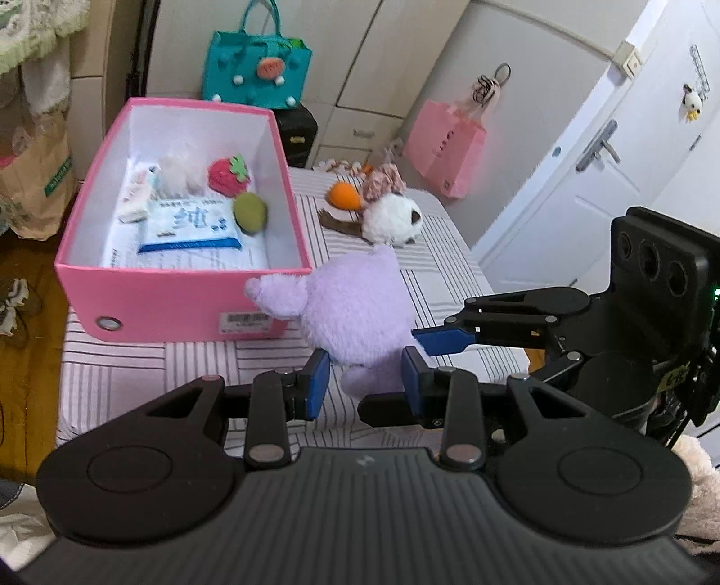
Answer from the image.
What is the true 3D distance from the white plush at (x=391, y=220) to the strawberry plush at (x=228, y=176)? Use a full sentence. The direct distance between the white plush at (x=391, y=220) and the strawberry plush at (x=228, y=176) works out to 22.5 cm.
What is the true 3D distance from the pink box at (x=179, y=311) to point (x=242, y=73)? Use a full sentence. The direct distance between the pink box at (x=179, y=311) and point (x=242, y=73) works out to 78.5 cm.
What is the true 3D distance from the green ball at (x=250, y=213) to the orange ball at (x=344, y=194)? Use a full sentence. The direct distance between the green ball at (x=250, y=213) and the orange ball at (x=344, y=194) works out to 15.8 cm.
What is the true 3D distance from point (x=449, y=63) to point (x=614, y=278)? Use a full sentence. The direct distance between point (x=449, y=63) and point (x=614, y=278) works out to 127.4 cm.
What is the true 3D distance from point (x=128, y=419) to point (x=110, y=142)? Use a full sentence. The direct distance between point (x=128, y=419) and point (x=110, y=142) works out to 34.6 cm.
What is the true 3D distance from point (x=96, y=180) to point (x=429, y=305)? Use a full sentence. The direct distance between point (x=96, y=180) and point (x=429, y=305) works out to 42.8 cm.
